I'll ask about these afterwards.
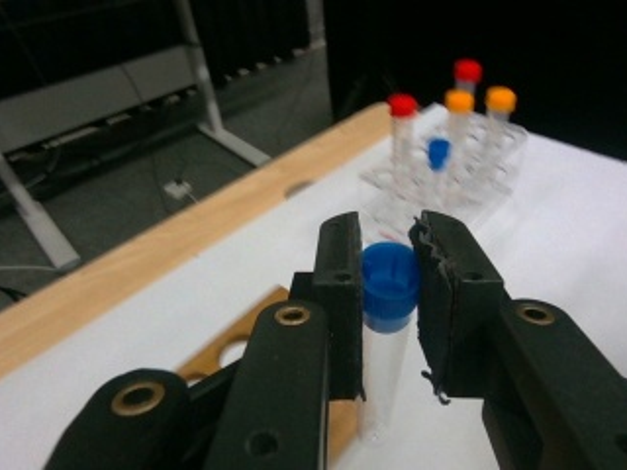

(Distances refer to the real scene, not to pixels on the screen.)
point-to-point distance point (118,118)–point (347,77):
3.8 feet
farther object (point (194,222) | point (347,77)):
point (347,77)
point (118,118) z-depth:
6.7 feet
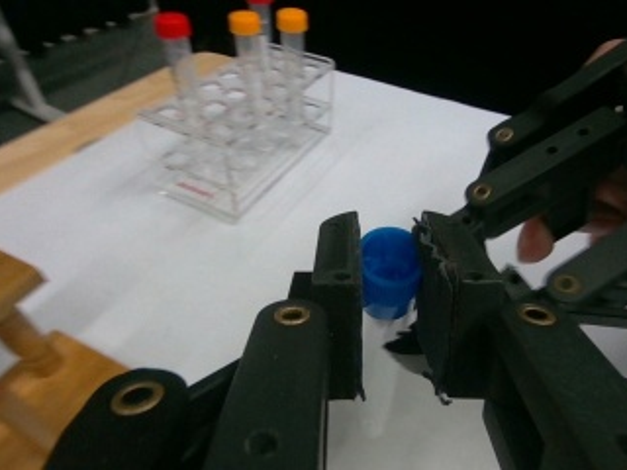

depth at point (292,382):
0.2 feet
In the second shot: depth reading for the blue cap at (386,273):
0.3 feet
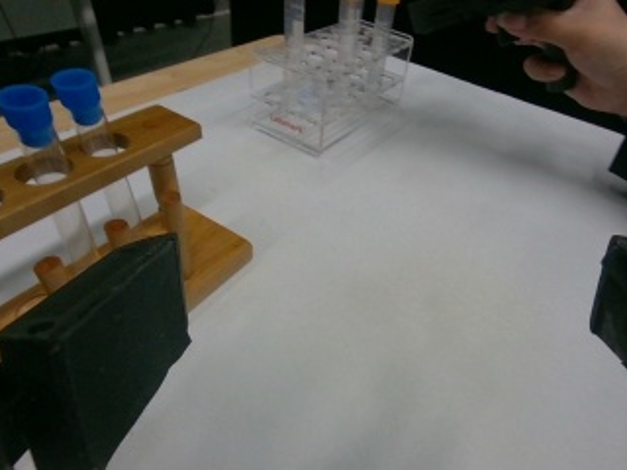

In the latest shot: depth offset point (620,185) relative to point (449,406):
0.5 feet
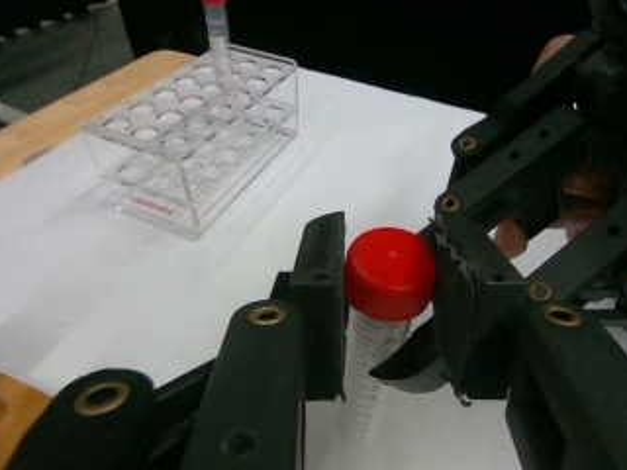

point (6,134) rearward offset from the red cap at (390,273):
1.1 feet
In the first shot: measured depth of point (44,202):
5.4 feet
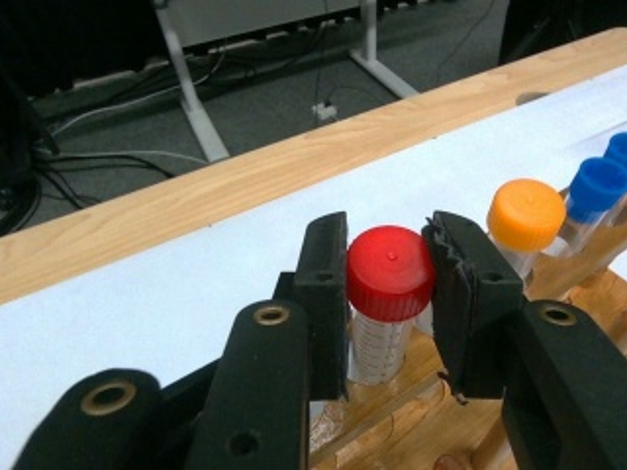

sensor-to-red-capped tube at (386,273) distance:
0.3 feet
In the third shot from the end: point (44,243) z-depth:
0.9 feet
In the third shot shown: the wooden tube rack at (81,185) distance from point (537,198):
1.1 feet
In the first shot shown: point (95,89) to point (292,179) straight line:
4.4 feet
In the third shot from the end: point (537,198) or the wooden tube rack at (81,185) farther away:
point (537,198)
